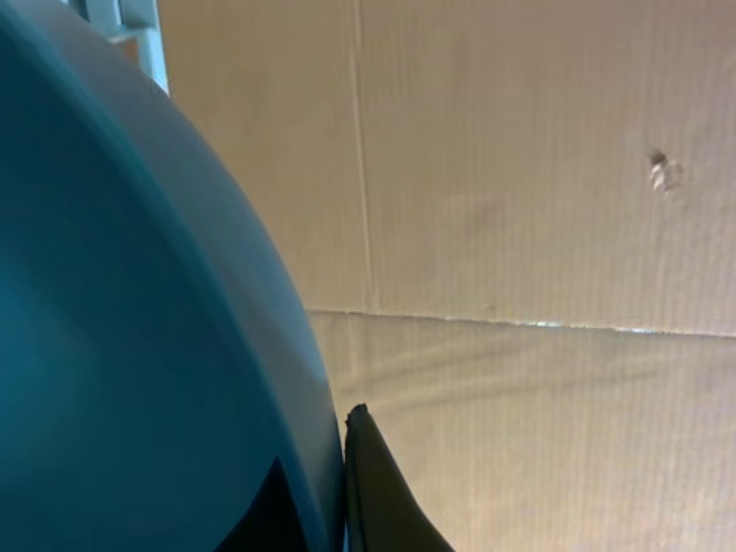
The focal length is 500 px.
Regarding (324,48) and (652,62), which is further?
(324,48)

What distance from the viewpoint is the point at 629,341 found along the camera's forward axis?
371mm

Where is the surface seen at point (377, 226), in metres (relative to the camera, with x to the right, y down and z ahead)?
(0.007, -0.039, 0.397)

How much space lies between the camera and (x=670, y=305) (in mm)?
355

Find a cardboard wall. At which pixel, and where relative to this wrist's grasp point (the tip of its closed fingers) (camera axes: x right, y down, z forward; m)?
(568, 230), offset (0.147, -0.066, 0.263)

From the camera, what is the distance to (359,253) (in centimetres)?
40.9

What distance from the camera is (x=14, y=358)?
0.386 ft

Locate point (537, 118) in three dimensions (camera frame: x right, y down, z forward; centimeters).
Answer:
(11.1, -10.4, 34.0)

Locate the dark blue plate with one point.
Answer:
[32,307]

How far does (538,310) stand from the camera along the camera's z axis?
1.254 feet

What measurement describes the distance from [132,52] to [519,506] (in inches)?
17.80

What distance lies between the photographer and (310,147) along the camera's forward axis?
1.286 ft

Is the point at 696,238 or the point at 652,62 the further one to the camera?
the point at 696,238

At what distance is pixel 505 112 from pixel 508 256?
101mm

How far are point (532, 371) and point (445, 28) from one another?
0.850ft

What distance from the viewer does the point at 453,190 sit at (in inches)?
14.62

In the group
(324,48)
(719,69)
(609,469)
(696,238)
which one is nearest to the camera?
(719,69)

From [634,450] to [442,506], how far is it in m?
0.171

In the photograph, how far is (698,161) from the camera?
0.322 metres
